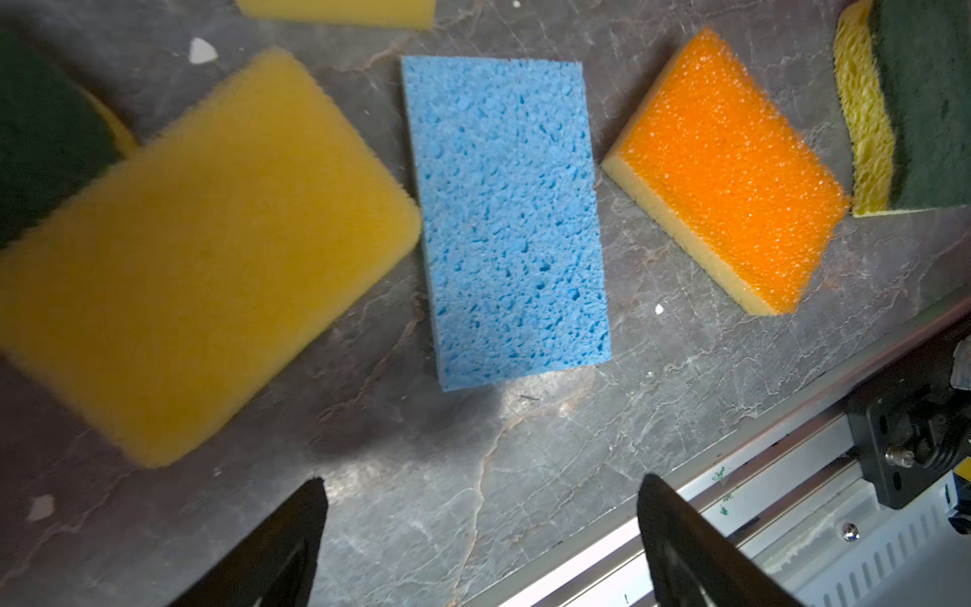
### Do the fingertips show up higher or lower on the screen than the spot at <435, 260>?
The fingertips are lower in the photo.

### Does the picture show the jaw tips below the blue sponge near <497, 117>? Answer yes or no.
Yes.

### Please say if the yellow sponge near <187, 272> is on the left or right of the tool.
The yellow sponge near <187, 272>? left.

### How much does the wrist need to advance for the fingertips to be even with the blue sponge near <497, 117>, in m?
0.091 m in the pointing direction.

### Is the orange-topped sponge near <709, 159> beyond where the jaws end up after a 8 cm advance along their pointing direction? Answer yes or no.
yes

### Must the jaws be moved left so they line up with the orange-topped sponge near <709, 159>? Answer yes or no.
no

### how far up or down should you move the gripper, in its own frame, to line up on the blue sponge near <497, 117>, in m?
It's 0.088 m up in the gripper's frame.

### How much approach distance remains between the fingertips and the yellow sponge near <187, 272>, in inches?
Around 1.3 in to go.

